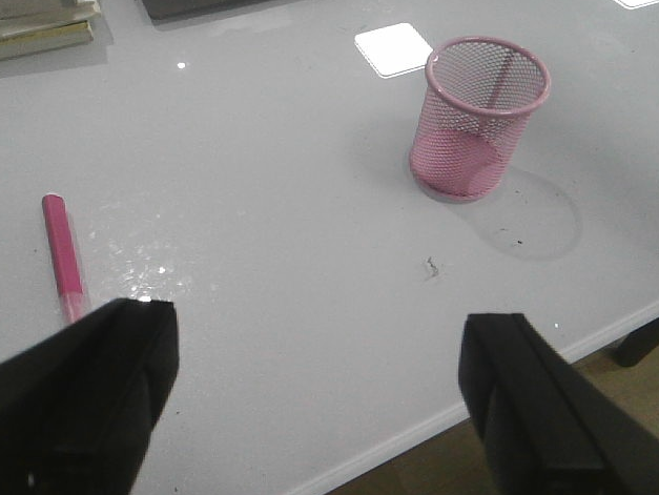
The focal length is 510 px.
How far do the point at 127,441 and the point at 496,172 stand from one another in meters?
0.38

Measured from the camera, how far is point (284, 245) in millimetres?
400

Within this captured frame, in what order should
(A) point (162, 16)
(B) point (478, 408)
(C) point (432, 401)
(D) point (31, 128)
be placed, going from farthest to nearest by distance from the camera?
(A) point (162, 16) → (D) point (31, 128) → (C) point (432, 401) → (B) point (478, 408)

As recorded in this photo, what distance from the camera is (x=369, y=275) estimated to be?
38.8 centimetres

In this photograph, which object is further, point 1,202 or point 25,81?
point 25,81

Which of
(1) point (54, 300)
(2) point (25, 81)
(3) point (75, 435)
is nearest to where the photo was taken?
(3) point (75, 435)

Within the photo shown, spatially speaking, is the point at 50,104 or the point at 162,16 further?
the point at 162,16

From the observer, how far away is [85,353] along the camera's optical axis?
0.09 metres

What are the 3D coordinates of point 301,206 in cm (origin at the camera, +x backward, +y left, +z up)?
(-42.2, 2.3, 3.4)

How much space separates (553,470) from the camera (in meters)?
0.07

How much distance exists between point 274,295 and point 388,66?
0.29 meters

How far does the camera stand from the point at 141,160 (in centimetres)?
44.3

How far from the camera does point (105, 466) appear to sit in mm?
75

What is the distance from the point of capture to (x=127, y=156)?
0.45 m

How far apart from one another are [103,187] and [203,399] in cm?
20.3

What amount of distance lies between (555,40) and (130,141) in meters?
0.46

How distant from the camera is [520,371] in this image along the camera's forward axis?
0.292 feet

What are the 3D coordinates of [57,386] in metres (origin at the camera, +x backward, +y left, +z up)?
(-0.080, 0.041, -0.021)

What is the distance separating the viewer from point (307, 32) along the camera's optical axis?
553 millimetres

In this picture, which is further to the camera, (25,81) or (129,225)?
(25,81)

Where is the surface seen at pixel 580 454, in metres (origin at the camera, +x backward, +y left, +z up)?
(-0.072, -0.034, -0.028)

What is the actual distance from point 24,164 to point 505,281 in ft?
1.32

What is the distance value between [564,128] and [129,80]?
1.376ft
